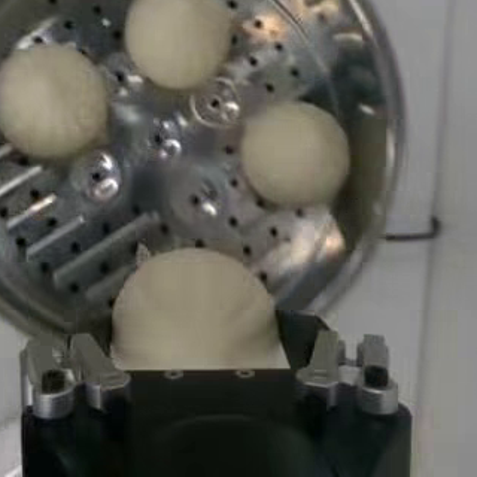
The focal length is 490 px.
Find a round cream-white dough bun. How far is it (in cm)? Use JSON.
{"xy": [179, 15], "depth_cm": 31.6}
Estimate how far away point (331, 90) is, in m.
0.347
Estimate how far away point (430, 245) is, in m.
0.524
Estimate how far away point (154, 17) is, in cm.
31.7
